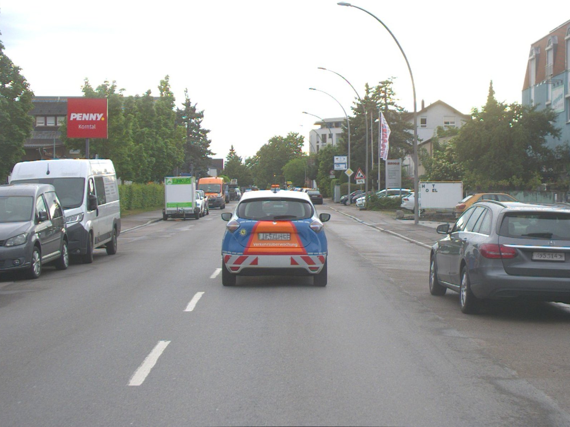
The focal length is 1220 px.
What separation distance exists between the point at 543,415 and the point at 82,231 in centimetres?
1983

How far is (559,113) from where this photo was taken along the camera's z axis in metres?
66.3

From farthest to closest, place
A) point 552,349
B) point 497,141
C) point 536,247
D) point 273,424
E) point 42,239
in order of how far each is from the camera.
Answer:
point 497,141 > point 42,239 > point 536,247 > point 552,349 > point 273,424

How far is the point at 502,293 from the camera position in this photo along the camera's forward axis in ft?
48.4

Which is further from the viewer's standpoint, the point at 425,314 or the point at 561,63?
the point at 561,63

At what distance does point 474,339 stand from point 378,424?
490 centimetres

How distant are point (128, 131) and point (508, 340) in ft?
188

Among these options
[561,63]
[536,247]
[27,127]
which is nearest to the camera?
[536,247]

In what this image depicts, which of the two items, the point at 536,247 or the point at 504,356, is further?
the point at 536,247

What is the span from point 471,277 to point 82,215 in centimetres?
1368

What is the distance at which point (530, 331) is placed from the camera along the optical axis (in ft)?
45.1

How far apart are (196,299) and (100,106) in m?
44.8

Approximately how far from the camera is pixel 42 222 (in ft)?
75.8

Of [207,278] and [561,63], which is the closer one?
[207,278]

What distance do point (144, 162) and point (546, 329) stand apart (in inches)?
2483

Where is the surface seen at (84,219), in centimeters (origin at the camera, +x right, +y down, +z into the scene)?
(-452, 14, 2753)

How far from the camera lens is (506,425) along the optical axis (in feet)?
26.5

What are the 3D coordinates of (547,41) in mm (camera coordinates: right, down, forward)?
(16791, -10973, 77880)

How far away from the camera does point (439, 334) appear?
43.1 feet

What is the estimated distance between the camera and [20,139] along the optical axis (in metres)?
47.9

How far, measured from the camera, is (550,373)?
10557 millimetres

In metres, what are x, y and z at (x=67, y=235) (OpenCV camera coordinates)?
(-4.39, 0.43, 24.69)

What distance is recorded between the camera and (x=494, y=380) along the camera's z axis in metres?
10.1
